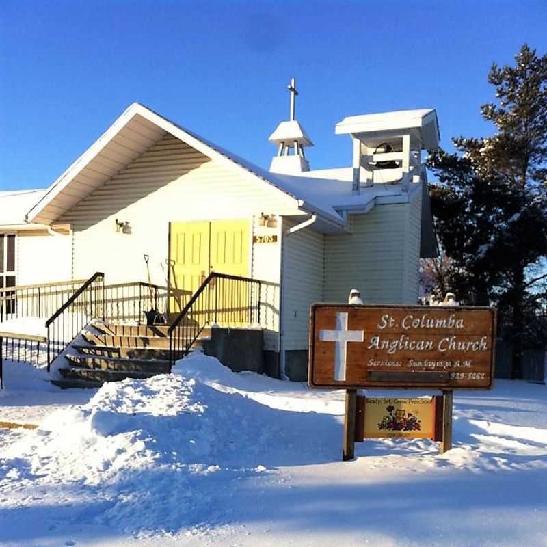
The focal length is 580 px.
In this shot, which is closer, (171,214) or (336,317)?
(336,317)

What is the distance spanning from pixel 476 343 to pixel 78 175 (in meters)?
9.72

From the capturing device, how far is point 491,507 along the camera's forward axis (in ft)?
12.8

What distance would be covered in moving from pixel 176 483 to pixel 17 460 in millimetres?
1558

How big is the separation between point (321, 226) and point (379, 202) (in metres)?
1.82

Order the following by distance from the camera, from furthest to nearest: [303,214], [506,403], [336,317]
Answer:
[303,214], [506,403], [336,317]

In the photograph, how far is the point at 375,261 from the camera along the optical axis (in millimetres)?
13648

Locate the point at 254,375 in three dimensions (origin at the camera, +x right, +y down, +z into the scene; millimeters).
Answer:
(-367, 1913, 10883)

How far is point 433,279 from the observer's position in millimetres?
24000

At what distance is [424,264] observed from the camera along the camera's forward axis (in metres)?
32.3

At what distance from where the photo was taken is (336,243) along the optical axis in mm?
13984

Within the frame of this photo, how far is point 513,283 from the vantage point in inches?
671

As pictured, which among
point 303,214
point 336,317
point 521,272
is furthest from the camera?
point 521,272

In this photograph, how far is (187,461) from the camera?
4.83 m

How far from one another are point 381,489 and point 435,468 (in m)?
0.76

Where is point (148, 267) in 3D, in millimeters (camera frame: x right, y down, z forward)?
(-2756, -128, 12688)

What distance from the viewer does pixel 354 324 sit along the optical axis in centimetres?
525

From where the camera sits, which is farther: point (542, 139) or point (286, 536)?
point (542, 139)

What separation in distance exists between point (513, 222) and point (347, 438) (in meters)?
13.6

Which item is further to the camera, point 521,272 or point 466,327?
point 521,272

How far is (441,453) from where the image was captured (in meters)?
5.23

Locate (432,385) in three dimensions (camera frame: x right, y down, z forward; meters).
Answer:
(1.45, 1.02, 5.25)

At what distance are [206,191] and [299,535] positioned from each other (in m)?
9.52
